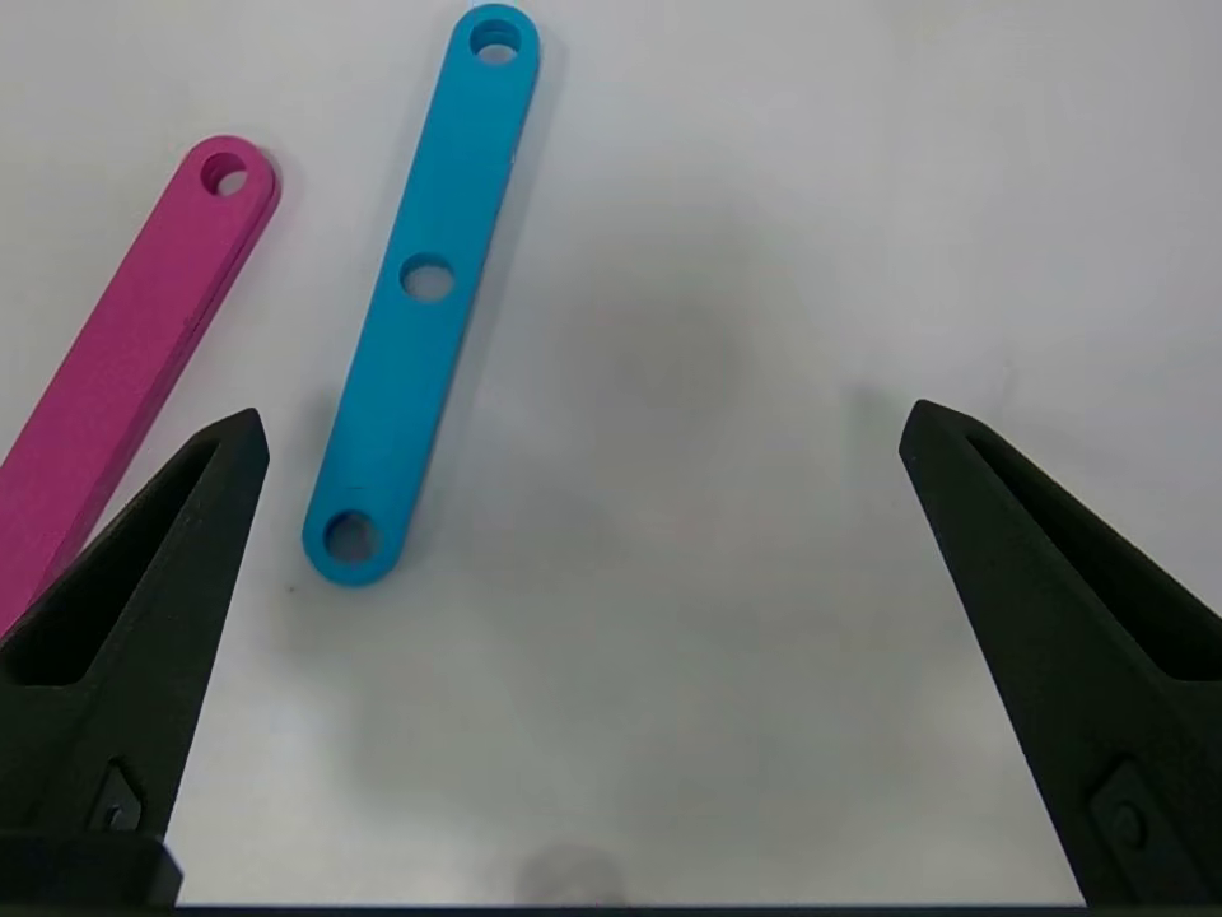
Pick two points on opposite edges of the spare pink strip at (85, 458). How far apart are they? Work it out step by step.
True size ≈ 2.0 cm
Edge pixels: (26, 423), (121, 479)
Apparent size = sqrt((121 - 26)^2 + (479 - 423)^2) = 110 px
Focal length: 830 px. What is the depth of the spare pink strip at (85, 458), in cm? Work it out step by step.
Distance from the camera = focal length * true size / apparent size = 830 * 2.0 / 110 = 15.1 cm
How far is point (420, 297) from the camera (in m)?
0.161
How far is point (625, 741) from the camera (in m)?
0.150
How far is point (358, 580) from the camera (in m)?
0.149
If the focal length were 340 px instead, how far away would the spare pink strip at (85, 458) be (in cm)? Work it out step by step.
Distance from the camera = focal length * true size / apparent size = 340 * 2.0 / 110 = 6.2 cm
